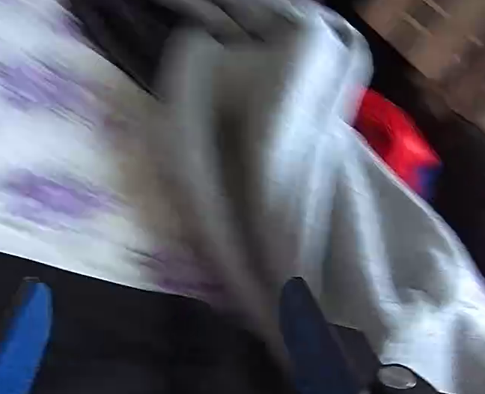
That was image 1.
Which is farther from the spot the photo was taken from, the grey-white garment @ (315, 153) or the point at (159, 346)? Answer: grey-white garment @ (315, 153)
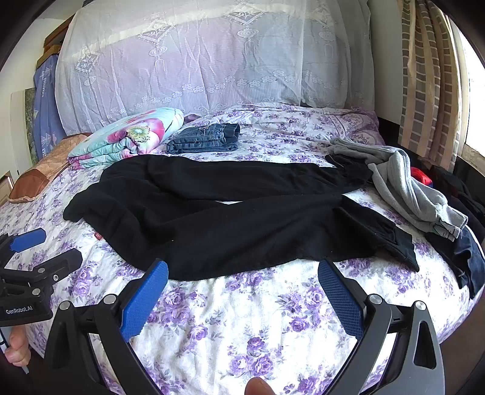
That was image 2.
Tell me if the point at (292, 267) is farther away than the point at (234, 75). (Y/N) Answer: N
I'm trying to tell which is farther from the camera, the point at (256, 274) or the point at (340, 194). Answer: point at (340, 194)
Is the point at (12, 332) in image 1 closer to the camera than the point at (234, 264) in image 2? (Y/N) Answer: Y
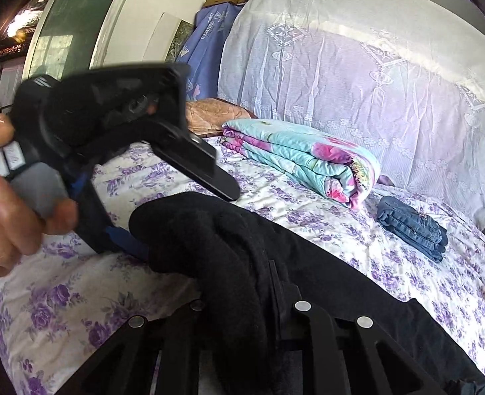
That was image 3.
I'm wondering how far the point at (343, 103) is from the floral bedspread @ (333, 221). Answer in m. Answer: 0.624
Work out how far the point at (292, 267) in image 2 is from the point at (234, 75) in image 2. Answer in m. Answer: 0.851
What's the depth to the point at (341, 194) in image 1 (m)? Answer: 0.239
